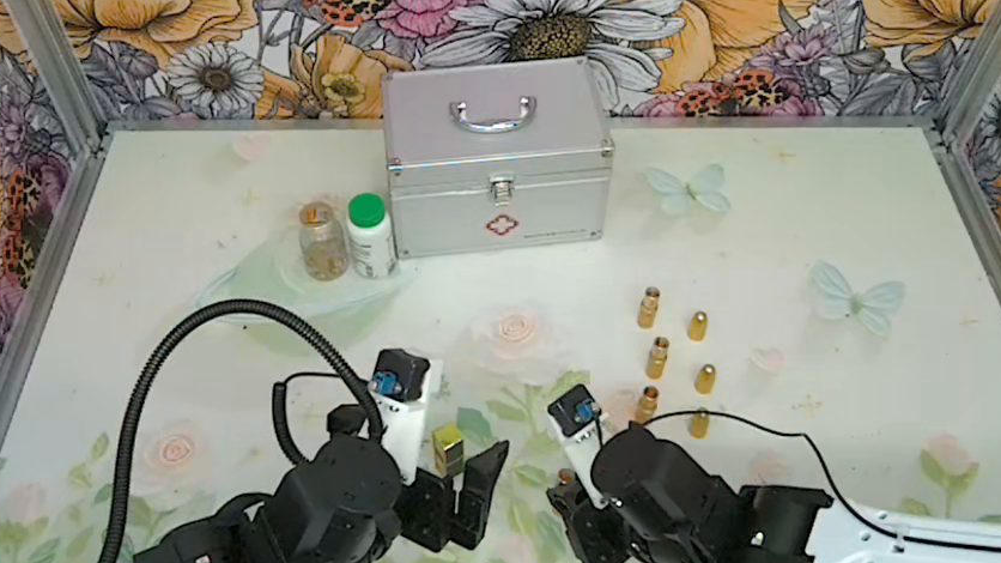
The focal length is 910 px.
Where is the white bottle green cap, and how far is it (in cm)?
(369, 215), 101.7 cm
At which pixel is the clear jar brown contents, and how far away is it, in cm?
(323, 248), 105.5 cm
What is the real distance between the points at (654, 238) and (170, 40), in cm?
66.8
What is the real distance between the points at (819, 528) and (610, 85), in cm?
75.4
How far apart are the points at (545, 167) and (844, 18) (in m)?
0.454
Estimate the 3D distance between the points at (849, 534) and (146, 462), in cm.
68.6
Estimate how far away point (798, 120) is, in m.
1.290
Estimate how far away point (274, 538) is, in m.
0.560
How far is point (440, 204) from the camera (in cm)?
102.9
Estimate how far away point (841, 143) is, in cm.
125.3
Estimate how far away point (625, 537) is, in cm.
71.1
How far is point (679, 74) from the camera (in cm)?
122.1
